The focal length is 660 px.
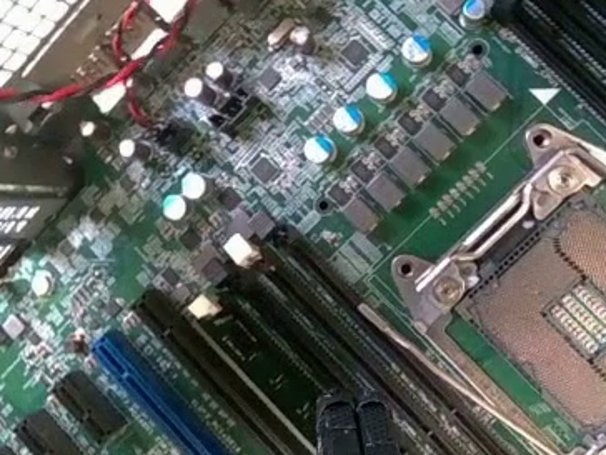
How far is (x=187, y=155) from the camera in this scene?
0.215 meters

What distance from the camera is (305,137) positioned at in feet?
0.680

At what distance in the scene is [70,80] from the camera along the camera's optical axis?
0.203 m

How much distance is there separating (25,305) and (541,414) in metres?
0.174

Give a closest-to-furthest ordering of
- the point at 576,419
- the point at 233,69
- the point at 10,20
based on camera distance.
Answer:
the point at 10,20
the point at 576,419
the point at 233,69

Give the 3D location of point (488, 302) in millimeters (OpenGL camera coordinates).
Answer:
(56, -22, -196)

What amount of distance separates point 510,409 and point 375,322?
0.049 meters

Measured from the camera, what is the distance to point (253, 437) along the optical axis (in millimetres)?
209

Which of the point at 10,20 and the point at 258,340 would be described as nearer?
the point at 10,20

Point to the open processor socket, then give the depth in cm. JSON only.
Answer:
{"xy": [591, 319], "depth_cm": 19.2}

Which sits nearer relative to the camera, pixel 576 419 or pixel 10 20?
pixel 10 20

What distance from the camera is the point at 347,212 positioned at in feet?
0.650

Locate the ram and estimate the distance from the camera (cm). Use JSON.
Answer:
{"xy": [280, 359], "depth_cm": 20.5}

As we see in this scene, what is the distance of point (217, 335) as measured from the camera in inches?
8.12

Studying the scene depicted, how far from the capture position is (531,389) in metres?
0.195

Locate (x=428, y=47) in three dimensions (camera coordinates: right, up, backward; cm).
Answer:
(3.7, 5.2, -19.1)

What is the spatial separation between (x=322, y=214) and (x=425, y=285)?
0.039m

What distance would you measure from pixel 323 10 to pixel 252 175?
0.056 metres

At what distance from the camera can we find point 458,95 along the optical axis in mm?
196
